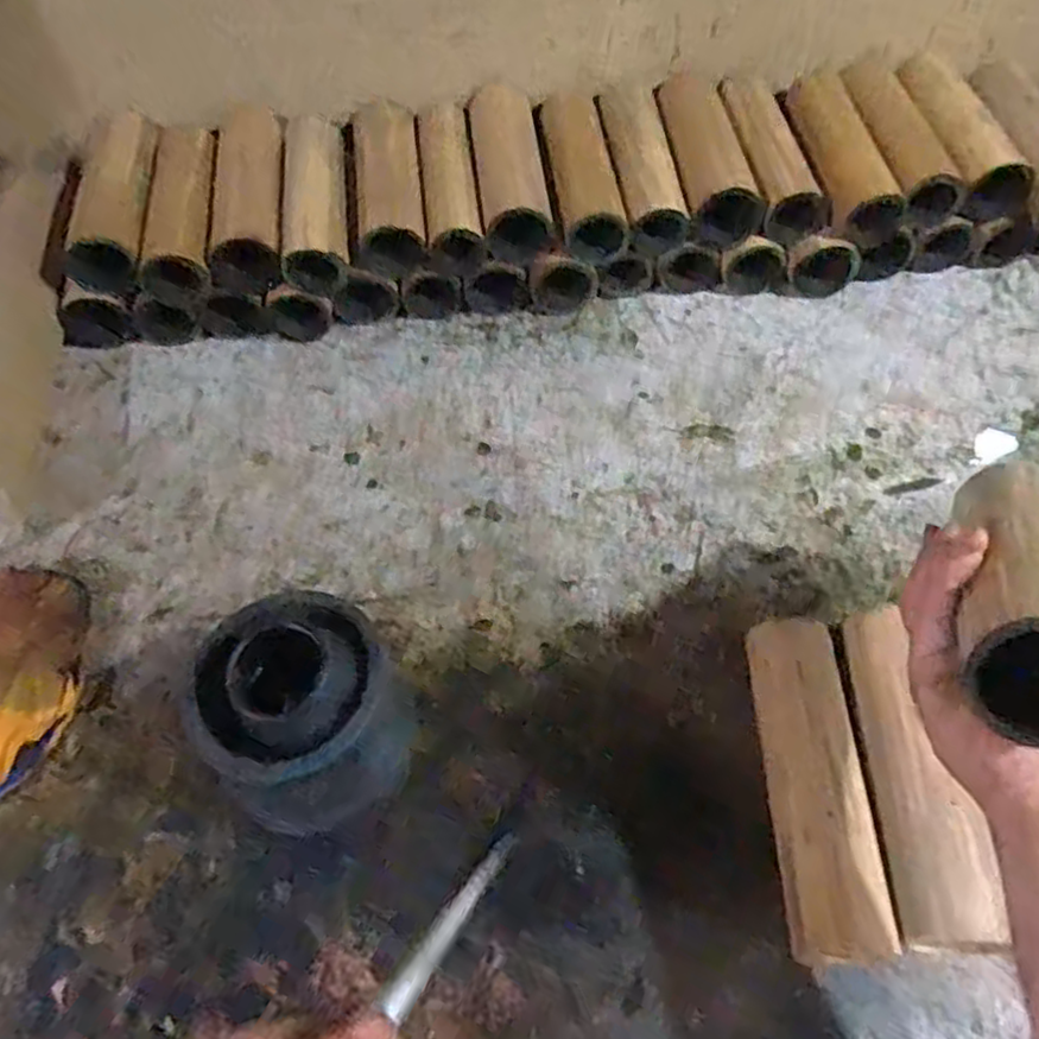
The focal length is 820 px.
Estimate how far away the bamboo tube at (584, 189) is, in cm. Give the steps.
Endpoints: (569, 94), (600, 263)
Real size ~ 14.7 cm
Size in pixels = sqrt((600 - 569)**2 + (263 - 94)**2) = 172 px
Depth = focal length * real size / size in pixels = 820 * 14.7 / 172 = 70.1 cm
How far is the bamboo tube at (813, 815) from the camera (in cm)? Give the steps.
Endpoints: (780, 618), (849, 960)
Real size ~ 19.4 cm
Size in pixels = sqrt((849 - 780)**2 + (960 - 618)**2) = 349 px
Depth = focal length * real size / size in pixels = 820 * 19.4 / 349 = 45.6 cm
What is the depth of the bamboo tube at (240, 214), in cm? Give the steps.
Endpoints: (247, 109), (247, 293)
Real size ~ 15.7 cm
Size in pixels = 293 - 109 = 184 px
Depth = focal length * real size / size in pixels = 820 * 15.7 / 184 = 70.0 cm
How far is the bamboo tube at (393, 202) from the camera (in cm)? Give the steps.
Endpoints: (386, 105), (392, 279)
Real size ~ 15.0 cm
Size in pixels = sqrt((392 - 386)**2 + (279 - 105)**2) = 174 px
Depth = focal length * real size / size in pixels = 820 * 15.0 / 174 = 70.7 cm
